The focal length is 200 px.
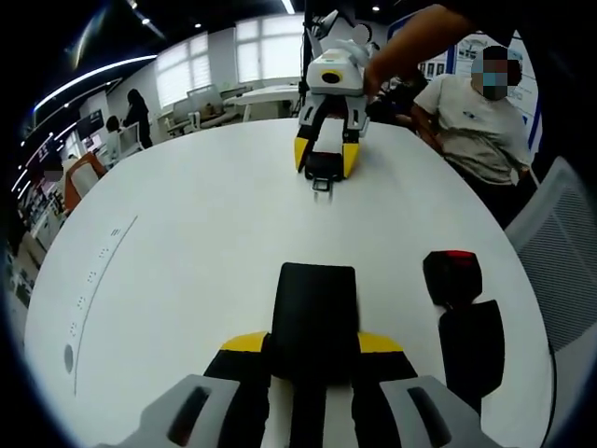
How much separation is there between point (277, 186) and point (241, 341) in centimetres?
20.3

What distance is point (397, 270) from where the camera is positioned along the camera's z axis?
161mm

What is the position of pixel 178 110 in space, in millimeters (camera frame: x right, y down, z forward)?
(-1900, -1922, 1991)

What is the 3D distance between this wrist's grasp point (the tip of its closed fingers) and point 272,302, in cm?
4.1

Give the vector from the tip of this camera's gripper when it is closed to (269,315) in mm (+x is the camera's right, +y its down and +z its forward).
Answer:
(-31, -4, 19)

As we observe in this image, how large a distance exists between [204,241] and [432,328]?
0.223 metres

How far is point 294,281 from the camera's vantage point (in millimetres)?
111

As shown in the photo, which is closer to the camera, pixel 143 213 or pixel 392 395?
pixel 392 395

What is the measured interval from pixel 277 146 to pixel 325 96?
5.76 inches

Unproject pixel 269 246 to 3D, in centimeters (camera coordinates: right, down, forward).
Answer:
(-3.5, 0.6, 18.0)

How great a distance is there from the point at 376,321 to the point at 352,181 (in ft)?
0.627

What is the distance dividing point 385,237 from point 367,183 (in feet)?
0.341

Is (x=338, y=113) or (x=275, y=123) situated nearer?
(x=338, y=113)

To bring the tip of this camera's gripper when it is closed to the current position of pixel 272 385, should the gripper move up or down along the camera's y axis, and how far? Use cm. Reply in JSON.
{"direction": "down", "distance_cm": 3.4}

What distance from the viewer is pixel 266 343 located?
0.090 metres

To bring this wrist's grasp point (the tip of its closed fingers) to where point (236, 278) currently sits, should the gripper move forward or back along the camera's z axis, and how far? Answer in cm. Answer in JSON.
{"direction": "forward", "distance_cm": 4.0}

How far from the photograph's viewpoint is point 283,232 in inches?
7.56

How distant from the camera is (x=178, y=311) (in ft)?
0.428

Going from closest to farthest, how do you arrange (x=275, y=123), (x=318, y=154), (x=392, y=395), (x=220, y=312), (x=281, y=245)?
(x=392, y=395), (x=220, y=312), (x=281, y=245), (x=318, y=154), (x=275, y=123)

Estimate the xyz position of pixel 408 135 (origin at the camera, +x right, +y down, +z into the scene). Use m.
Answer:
(0.295, -0.305, 0.465)

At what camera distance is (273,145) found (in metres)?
0.361

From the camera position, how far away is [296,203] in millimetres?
223

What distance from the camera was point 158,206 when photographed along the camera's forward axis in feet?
0.758

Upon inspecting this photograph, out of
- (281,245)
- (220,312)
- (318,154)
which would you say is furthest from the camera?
(318,154)

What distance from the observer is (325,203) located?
0.225 metres

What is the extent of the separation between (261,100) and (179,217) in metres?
1.624

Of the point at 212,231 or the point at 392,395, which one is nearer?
the point at 392,395
